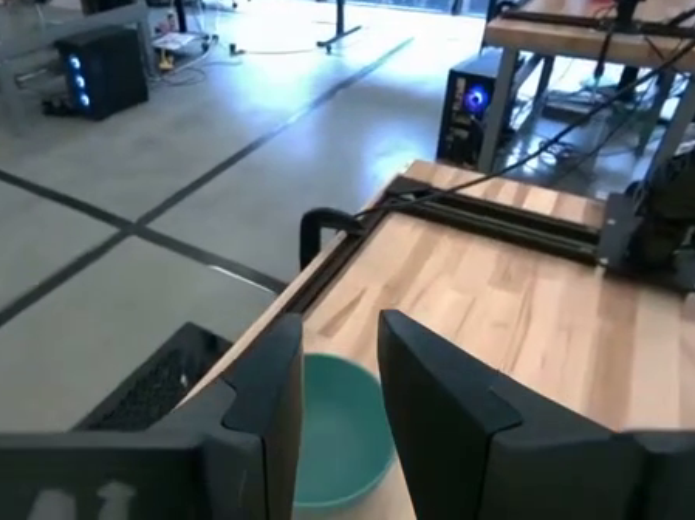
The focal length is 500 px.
Query: displacement to the teal-green bowl at (345, 440), fingertip origin, gripper axes
No need to be exact.
Result: 40 mm right, then 272 mm down, then 278 mm forward
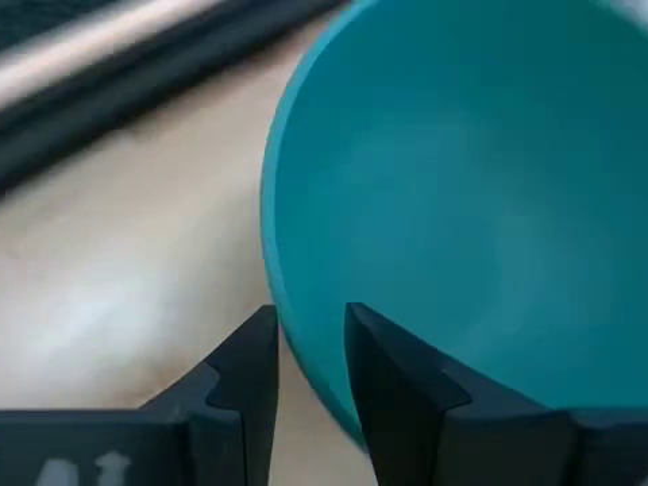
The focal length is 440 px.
Query: displacement to the teal bowl at (478, 177), fingertip origin, gripper axes
No need to be exact.
Result: 68 mm right, then 24 mm up, then 66 mm forward
